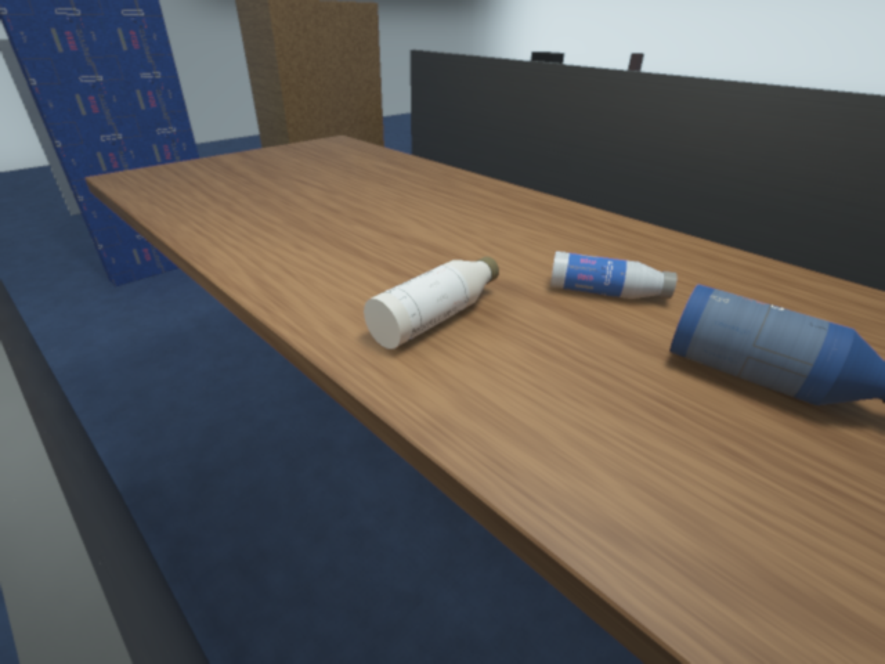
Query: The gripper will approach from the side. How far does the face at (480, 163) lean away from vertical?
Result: approx. 0°
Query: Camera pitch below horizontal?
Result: approx. 34°
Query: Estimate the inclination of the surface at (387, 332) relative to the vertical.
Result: approx. 0°
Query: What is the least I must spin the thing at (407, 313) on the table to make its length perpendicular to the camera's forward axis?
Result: approx. 47°
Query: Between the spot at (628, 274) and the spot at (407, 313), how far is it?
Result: approx. 10 inches
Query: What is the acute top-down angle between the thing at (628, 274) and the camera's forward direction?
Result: approx. 75°
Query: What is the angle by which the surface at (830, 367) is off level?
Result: approx. 63°
